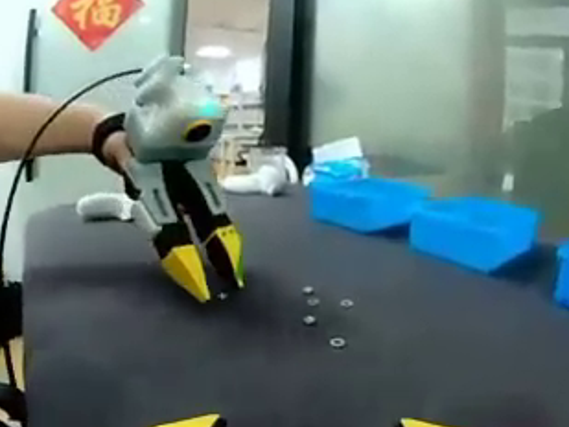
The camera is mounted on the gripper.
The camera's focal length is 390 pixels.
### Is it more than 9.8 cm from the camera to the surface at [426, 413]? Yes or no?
yes

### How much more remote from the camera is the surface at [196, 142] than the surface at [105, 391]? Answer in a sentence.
From the viewpoint, the surface at [196, 142] is farther than the surface at [105, 391] by approximately 12.5 cm.

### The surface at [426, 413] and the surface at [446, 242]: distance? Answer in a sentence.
Taking depth into account, the surface at [426, 413] and the surface at [446, 242] are 26.3 cm apart.

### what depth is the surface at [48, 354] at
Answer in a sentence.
In this image, the depth of the surface at [48, 354] is roughly 22.0 cm.

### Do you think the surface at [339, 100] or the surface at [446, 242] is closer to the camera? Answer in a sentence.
In the depth comparison of the surface at [339, 100] and the surface at [446, 242], the closer one is the surface at [446, 242].

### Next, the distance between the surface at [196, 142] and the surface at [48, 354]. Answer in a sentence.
From the surface at [196, 142] to the surface at [48, 354] it is 20.1 cm.

